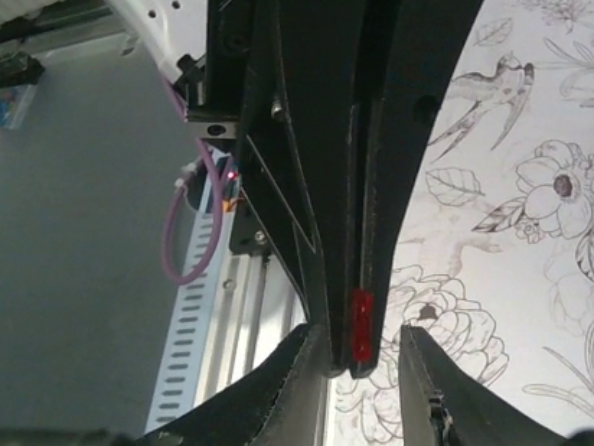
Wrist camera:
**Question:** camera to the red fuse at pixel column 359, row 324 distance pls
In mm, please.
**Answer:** about 163mm

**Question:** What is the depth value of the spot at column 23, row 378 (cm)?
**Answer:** about 55.2cm

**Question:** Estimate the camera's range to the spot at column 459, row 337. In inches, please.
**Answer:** about 16.0in

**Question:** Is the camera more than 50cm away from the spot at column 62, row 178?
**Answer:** yes

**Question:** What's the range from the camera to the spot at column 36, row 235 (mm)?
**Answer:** about 660mm

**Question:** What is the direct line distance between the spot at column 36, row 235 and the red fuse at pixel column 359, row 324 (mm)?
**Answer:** about 581mm

